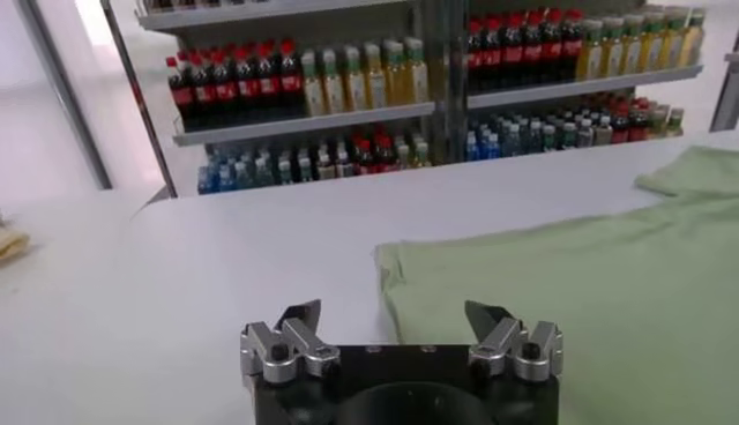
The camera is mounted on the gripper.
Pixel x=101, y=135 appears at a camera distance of 1918 millimeters.
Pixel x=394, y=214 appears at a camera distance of 452 millimeters.
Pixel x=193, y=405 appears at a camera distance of 246 millimeters.
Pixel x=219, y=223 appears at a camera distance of 472 millimeters.
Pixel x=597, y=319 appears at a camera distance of 280 millimeters.
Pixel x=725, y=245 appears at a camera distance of 339 millimeters.
